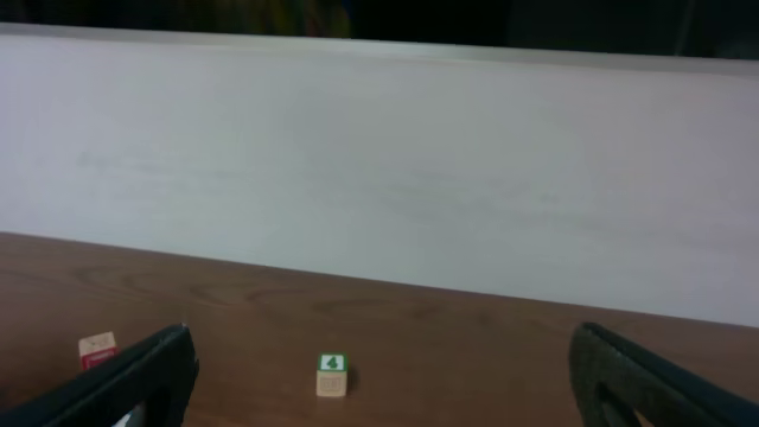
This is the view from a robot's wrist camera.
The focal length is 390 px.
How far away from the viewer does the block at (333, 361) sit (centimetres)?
The block at (333, 361) sits about 39.6 cm away.

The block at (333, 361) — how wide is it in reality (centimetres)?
Around 2.9 cm across.

